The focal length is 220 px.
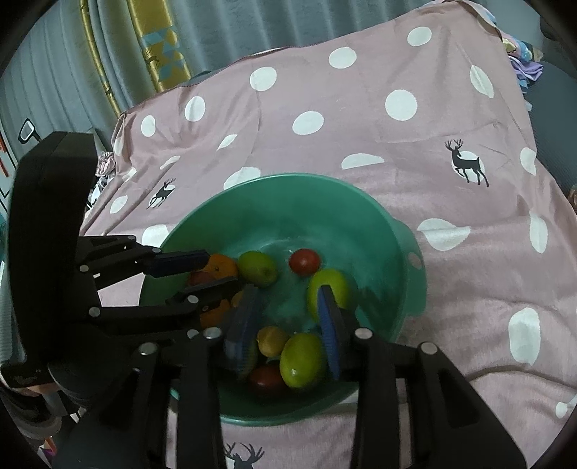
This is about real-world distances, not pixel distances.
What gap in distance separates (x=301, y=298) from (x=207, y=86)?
0.573 meters

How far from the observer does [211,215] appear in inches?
8.49

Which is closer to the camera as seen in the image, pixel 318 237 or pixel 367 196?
pixel 367 196

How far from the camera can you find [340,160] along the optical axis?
1.103 ft

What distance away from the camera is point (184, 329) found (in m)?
0.099

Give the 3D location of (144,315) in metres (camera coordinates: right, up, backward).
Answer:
(-0.074, -0.040, -0.089)

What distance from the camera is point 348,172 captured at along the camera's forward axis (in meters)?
0.304

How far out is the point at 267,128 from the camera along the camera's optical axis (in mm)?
452

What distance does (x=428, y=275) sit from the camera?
184mm

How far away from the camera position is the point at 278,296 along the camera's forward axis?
0.676 ft

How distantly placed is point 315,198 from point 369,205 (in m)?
0.060

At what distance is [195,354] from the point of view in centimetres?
6.4

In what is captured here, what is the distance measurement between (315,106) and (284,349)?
18.13 inches

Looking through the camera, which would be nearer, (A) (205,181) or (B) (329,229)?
(B) (329,229)

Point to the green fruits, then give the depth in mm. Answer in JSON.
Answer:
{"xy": [301, 359], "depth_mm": 136}

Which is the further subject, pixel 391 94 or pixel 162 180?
pixel 162 180

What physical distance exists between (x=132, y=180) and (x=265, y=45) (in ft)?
2.345

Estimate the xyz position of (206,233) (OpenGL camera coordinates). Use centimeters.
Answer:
(-8.7, 0.3, -21.8)
